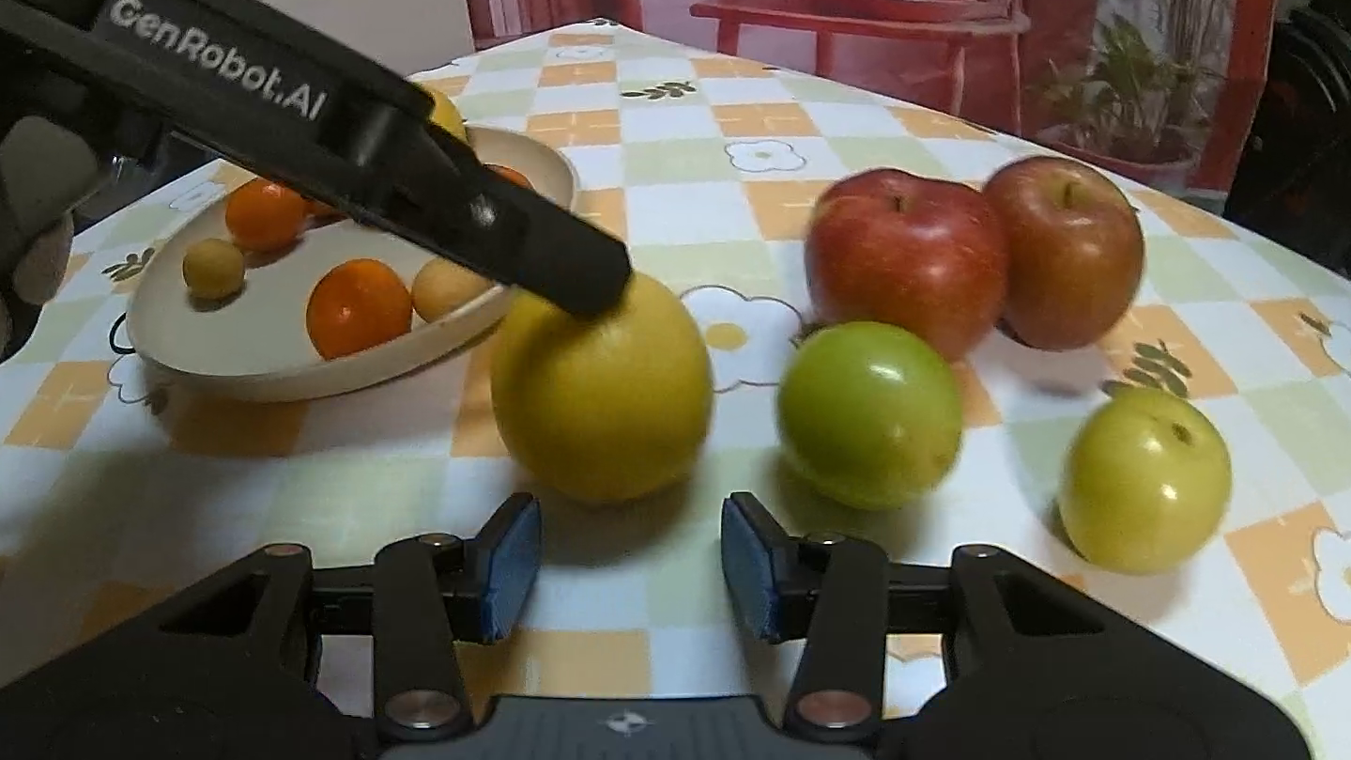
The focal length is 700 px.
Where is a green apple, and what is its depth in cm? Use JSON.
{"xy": [865, 416], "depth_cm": 14.7}
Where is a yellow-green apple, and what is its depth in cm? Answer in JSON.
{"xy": [1143, 480], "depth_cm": 12.2}
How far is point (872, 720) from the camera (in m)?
0.05
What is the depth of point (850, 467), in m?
0.15
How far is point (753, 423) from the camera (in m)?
0.20
